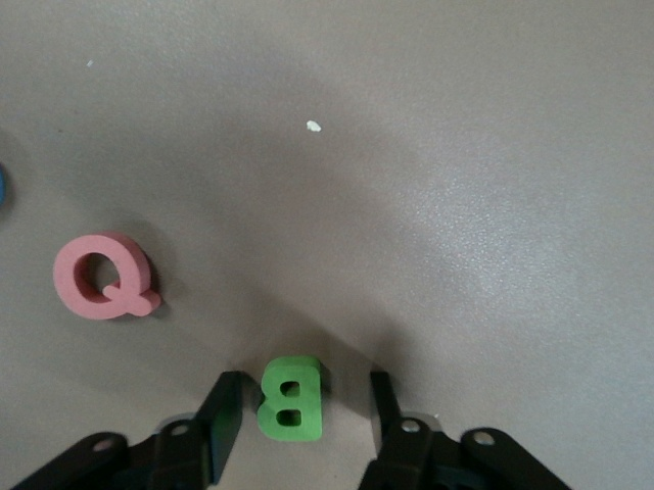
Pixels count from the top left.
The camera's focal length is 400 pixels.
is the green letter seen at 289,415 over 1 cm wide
Yes
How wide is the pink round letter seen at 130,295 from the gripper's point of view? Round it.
3 cm, roughly.
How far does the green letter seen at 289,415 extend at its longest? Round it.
Looks like 3 cm.
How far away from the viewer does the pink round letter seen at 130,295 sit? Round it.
Depth: 14 cm.
